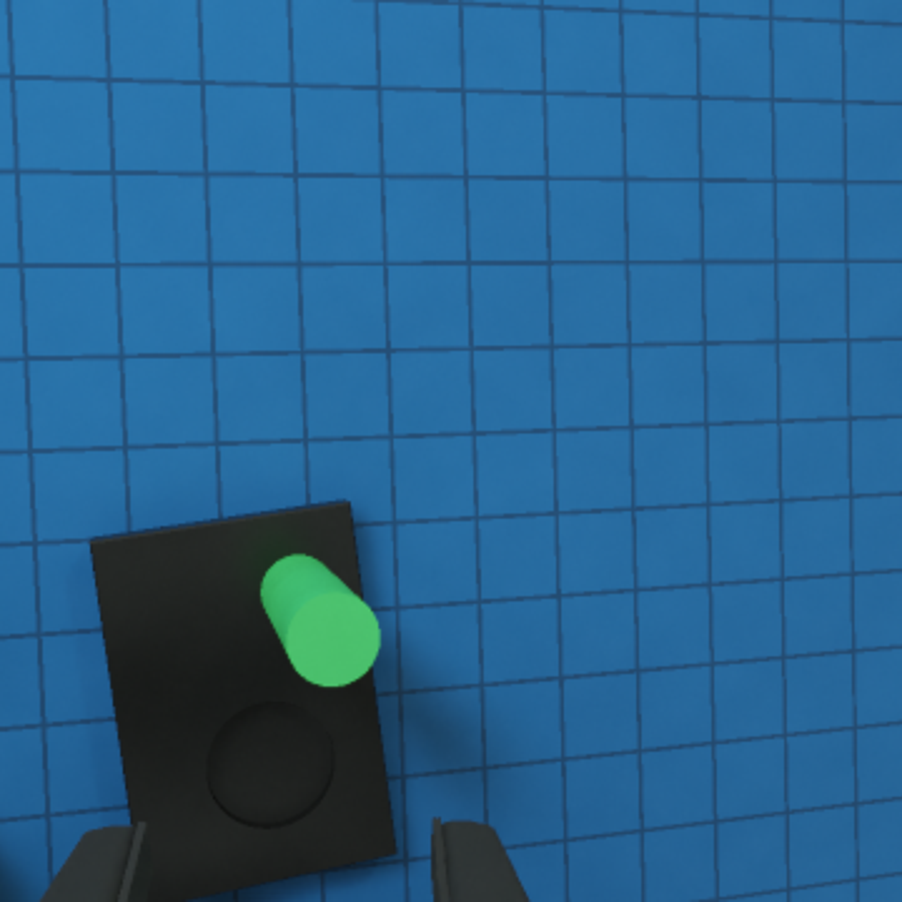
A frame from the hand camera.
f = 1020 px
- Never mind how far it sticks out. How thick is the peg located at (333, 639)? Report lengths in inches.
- About 0.6 in.
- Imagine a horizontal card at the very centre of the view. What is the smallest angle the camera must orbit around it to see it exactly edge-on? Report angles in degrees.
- About 74°.
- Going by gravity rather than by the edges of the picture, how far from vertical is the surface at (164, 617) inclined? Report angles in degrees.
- About 90°.
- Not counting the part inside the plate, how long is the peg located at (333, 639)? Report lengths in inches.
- About 1.9 in.
